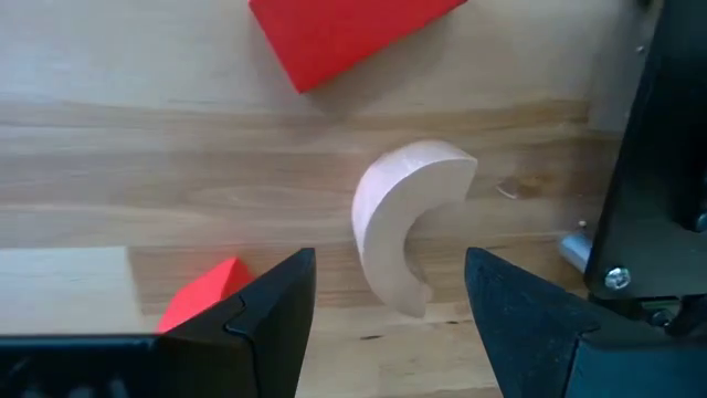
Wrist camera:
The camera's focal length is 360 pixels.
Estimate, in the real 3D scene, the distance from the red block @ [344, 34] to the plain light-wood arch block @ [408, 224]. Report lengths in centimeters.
6.7 cm
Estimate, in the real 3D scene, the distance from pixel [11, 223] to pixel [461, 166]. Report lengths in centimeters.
16.2 cm
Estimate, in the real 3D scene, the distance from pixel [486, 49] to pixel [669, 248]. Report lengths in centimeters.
10.4 cm
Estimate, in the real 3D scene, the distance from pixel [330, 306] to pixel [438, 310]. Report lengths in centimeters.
5.0 cm
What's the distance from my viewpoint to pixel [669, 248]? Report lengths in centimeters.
13.6 cm
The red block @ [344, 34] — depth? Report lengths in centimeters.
11.1 cm
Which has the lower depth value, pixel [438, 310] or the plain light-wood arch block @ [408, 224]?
the plain light-wood arch block @ [408, 224]
